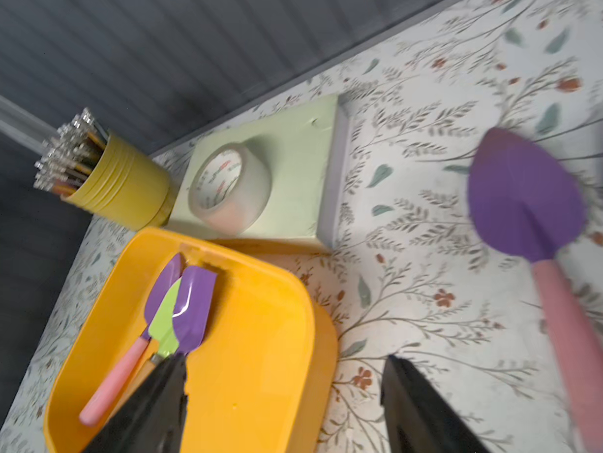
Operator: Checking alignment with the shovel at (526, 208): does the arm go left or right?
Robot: right
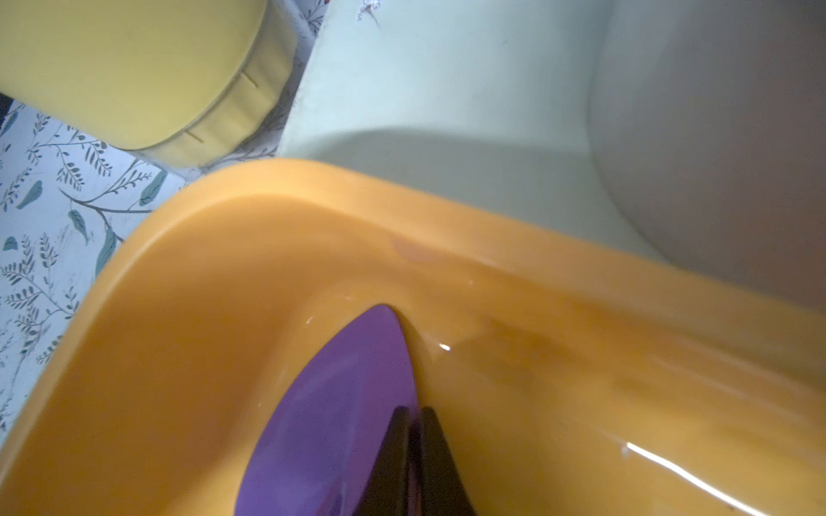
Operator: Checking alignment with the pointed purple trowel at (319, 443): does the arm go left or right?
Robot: left
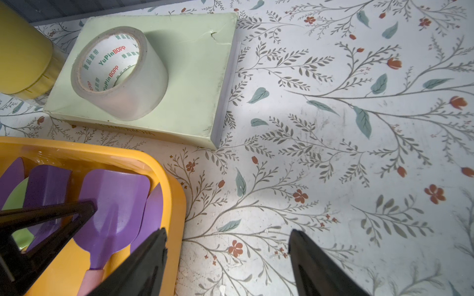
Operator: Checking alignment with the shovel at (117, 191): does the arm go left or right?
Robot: left
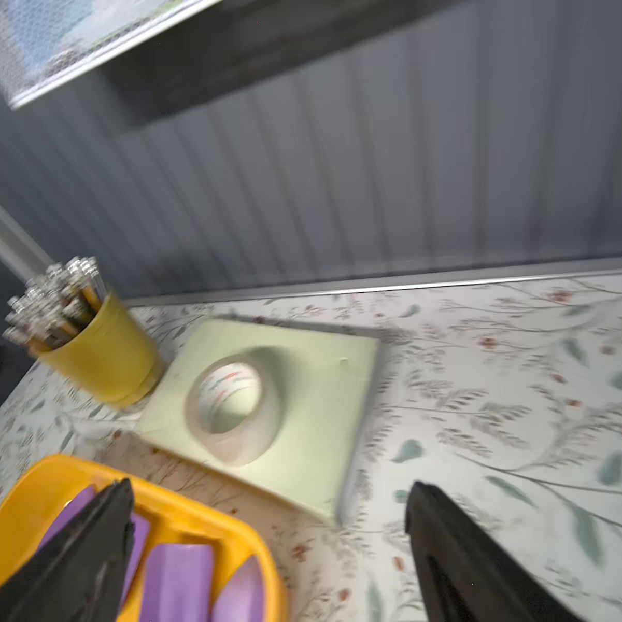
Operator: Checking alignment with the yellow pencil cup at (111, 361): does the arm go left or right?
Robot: left
